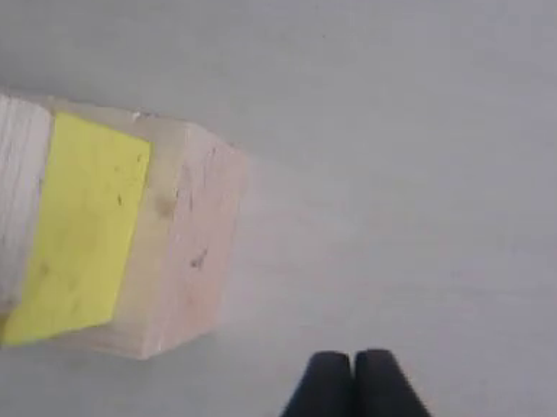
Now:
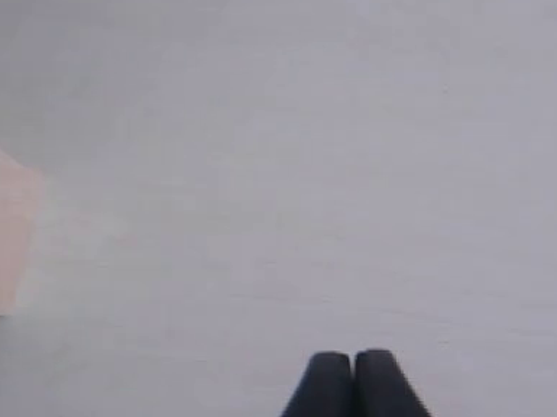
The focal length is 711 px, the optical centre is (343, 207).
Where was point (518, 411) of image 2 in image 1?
out of view
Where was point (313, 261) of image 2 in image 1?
out of view
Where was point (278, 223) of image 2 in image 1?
[553, 239]
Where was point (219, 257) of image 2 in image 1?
[474, 276]
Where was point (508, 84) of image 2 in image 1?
out of view
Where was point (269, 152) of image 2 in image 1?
[543, 142]
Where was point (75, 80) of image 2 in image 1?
[279, 21]
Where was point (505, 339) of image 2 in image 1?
out of view
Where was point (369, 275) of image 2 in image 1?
out of view
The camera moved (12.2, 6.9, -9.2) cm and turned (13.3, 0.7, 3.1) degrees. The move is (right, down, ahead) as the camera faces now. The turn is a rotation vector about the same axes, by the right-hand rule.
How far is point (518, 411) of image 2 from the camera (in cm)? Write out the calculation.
Same point in image 1: out of view, so can't triangulate
Estimated depth ≈ 34.4 cm
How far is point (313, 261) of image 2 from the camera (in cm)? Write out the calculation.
Same point in image 1: out of view, so can't triangulate
Estimated depth ≈ 37.5 cm
